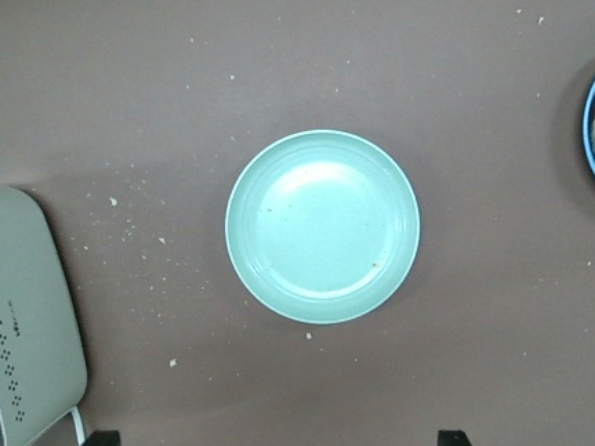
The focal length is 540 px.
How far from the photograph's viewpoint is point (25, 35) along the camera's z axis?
1.834ft

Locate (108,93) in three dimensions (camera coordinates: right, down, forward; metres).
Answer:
(-0.195, -0.134, 0.561)

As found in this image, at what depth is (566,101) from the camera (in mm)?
550

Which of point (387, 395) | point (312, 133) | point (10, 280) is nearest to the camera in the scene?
point (10, 280)

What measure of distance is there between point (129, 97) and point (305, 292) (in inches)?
10.72

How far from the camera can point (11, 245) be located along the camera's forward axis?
19.00 inches

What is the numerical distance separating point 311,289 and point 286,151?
145 mm

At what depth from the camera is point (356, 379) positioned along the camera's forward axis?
57.5cm

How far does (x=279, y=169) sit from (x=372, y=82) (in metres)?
0.131

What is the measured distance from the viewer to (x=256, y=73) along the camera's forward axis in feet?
1.823

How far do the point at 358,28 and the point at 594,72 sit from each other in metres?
0.250

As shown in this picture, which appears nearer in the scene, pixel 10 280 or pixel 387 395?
pixel 10 280

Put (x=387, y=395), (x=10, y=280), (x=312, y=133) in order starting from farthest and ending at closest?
1. (x=387, y=395)
2. (x=312, y=133)
3. (x=10, y=280)

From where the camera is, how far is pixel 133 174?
56.6 cm

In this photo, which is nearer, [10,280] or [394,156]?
[10,280]

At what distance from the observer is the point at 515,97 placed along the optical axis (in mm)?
551

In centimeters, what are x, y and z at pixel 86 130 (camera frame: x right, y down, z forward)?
(-21.9, -9.6, 56.4)

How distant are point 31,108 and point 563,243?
0.578m

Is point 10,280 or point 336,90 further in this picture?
point 336,90

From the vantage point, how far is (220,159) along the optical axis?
1.846 feet

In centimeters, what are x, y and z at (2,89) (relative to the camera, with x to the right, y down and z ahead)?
(-30.5, -13.8, 56.3)

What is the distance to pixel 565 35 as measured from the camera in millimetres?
546

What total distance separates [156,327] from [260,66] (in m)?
0.296
